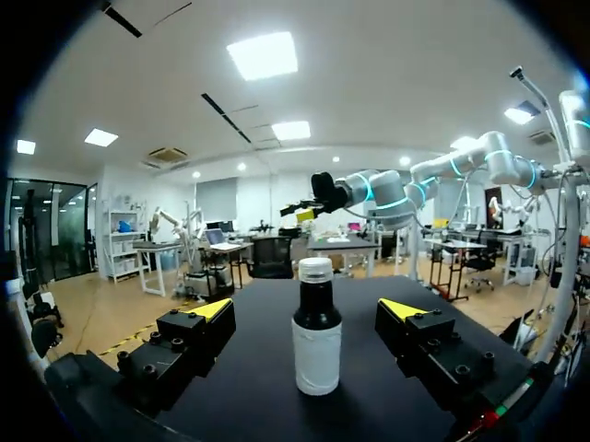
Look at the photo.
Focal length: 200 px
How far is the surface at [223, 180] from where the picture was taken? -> Estimated at 4158 millimetres.
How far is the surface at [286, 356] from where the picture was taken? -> Estimated at 309 millimetres.
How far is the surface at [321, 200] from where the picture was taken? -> Estimated at 515 millimetres.
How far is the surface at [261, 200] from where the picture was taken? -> Estimated at 4099 millimetres.
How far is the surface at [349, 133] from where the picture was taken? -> Estimated at 2594 millimetres.
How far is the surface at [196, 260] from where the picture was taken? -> Estimated at 2292 millimetres.
